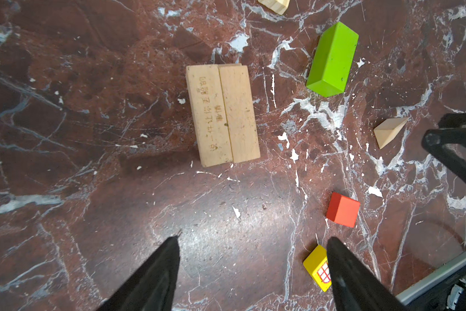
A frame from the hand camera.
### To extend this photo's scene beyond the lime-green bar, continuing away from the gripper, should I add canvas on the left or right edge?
right

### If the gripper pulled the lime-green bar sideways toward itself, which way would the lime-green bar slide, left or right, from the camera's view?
left

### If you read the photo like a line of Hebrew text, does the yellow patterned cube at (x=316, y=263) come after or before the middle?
before

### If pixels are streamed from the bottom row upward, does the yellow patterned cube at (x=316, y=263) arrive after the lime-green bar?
no

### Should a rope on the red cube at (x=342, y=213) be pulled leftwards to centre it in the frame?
yes

